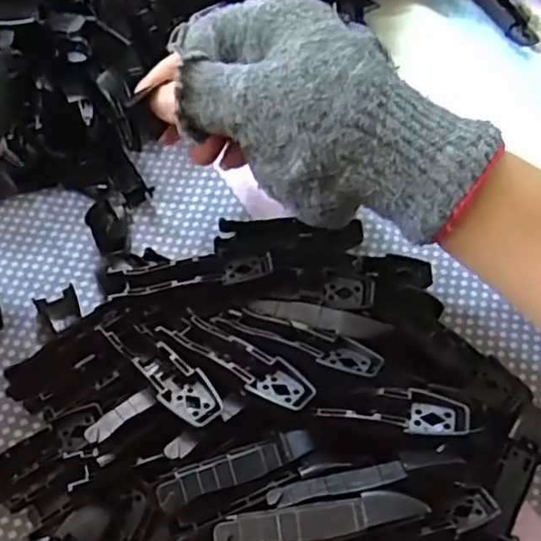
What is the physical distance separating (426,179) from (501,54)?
20.2 cm

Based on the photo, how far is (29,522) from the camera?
0.259 metres

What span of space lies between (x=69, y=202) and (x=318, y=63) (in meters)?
0.159

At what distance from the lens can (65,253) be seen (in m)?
0.322

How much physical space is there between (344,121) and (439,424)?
0.375ft

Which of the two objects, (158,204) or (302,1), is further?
(158,204)

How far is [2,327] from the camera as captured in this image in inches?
11.76

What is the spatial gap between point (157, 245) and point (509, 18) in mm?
254

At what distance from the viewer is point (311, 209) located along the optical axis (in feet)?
0.895

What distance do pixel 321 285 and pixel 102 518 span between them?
0.130m

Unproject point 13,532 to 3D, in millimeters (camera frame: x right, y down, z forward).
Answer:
(-104, 106, 256)

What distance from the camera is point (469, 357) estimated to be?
0.910 feet

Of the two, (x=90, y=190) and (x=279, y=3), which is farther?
(x=90, y=190)

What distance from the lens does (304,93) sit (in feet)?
0.777

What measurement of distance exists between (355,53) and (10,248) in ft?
0.629

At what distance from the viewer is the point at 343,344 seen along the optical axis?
25.4cm

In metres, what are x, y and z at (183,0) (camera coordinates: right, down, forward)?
(-0.047, -0.144, 0.352)

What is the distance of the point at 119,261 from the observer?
31.0 centimetres

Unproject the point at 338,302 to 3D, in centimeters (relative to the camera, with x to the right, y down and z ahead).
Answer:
(2.8, 1.4, 27.5)

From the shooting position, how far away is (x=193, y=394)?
0.243 meters

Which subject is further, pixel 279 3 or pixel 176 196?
pixel 176 196
